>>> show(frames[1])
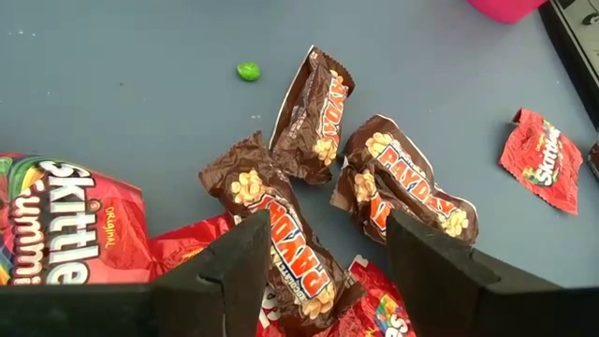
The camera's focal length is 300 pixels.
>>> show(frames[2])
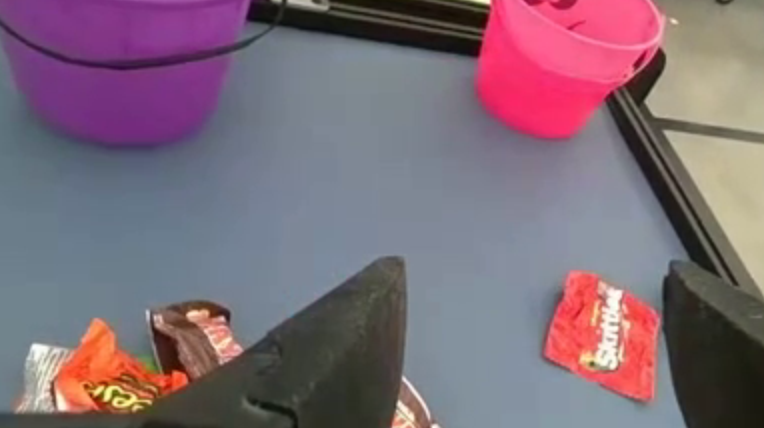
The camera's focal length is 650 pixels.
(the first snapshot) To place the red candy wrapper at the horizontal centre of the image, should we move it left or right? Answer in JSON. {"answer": "left"}
